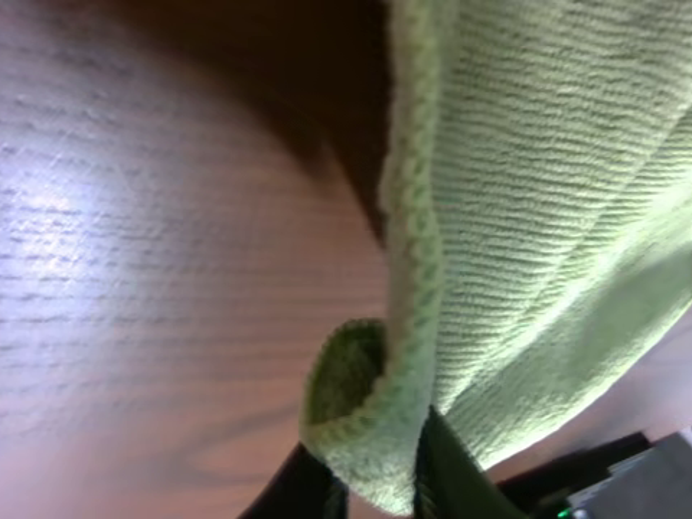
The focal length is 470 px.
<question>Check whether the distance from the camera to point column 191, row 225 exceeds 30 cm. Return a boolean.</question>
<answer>False</answer>
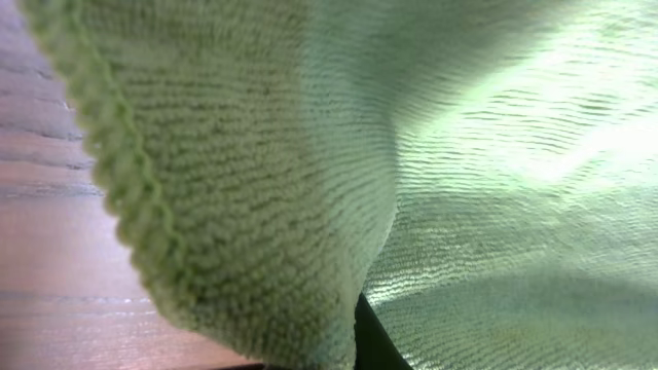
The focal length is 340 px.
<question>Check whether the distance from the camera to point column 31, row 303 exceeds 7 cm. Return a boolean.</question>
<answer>True</answer>
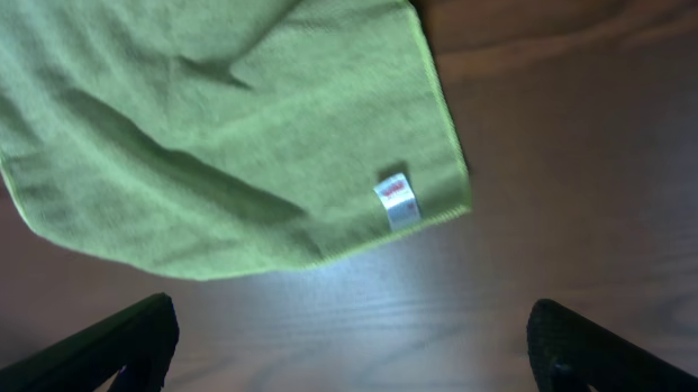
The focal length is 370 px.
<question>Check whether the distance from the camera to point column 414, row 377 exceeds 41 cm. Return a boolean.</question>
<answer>False</answer>
